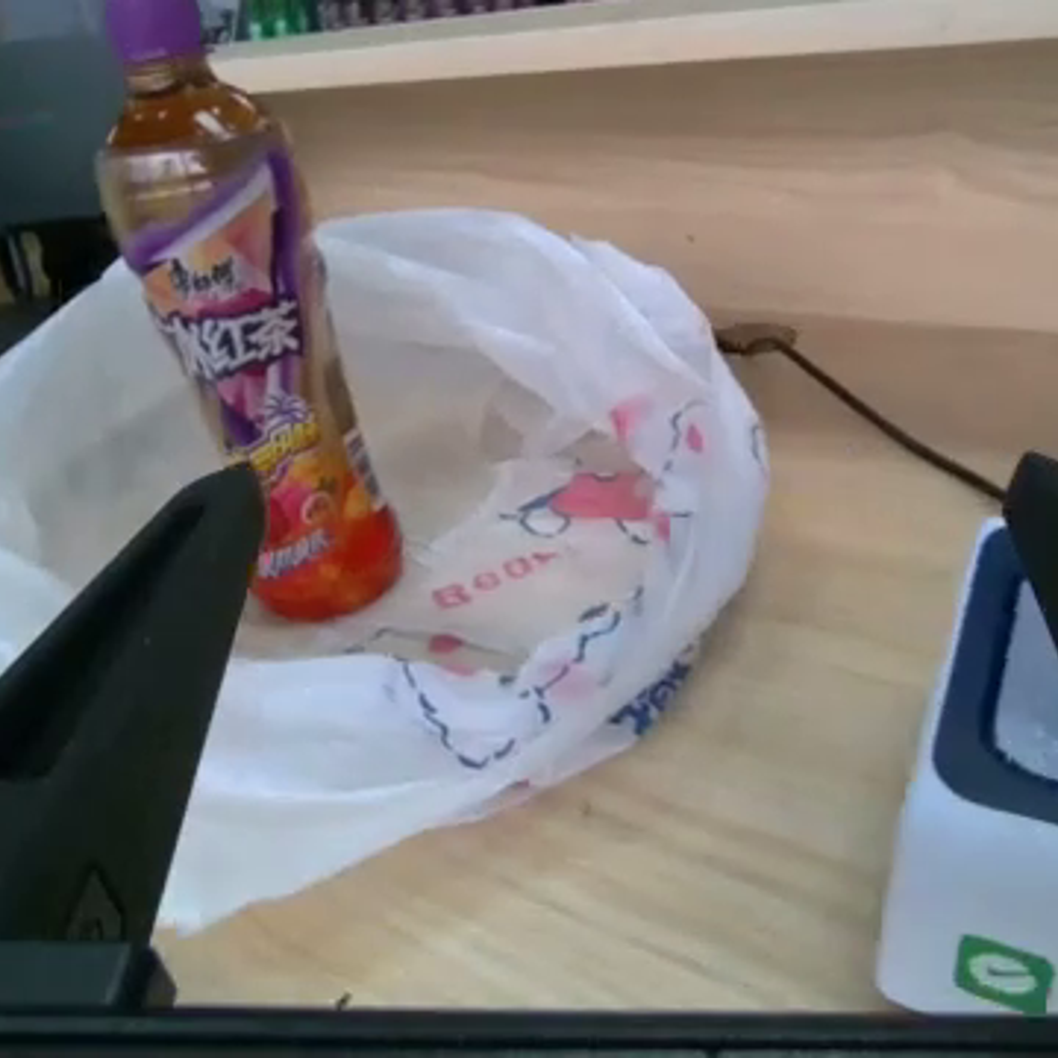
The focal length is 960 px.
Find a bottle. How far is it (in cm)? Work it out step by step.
Location: (201, 180)
Edges: (160, 329), (325, 275)
Size in the image = √((325 − 160)² + (329 − 275)²) = 174 px
Real size ≈ 5.7 cm
Distance from the camera = focal length × real size / size in the image = 960 × 5.7 / 174 = 31.4 cm
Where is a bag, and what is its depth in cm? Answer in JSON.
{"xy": [565, 439], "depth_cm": 45.5}
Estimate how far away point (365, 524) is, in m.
0.38
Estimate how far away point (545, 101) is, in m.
0.58
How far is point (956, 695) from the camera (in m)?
0.22
